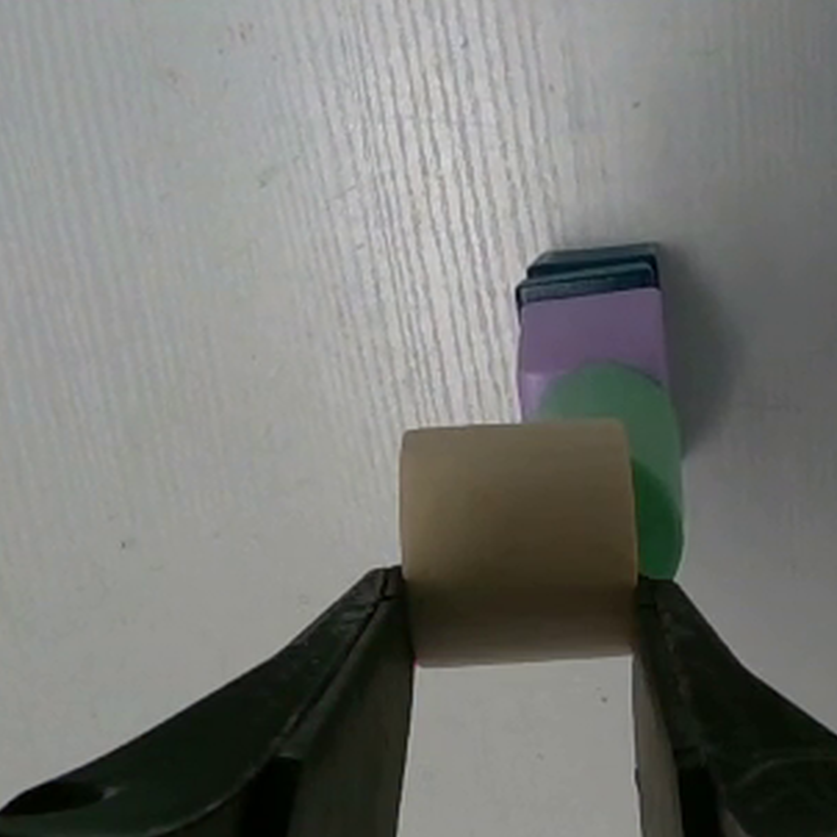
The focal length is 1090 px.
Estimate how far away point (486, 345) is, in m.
0.284
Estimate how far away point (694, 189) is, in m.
0.267
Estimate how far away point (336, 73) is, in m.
0.267
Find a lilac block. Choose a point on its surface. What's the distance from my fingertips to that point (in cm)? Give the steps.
Where the fingertips would meet: pixel (524, 601), depth ≈ 14.9 cm
Lilac block: pixel (605, 328), depth ≈ 22.4 cm
Forward = object depth − fingertip depth = 22.4 − 14.9 = 7.5 cm
Right of the fingertips ≈ 1.4 cm
Down from the fingertips ≈ -4.8 cm
Straight-line distance = √(forward² + right² + down²) = √(7.5² + 1.4² + (-4.8)²) = 9.0 cm
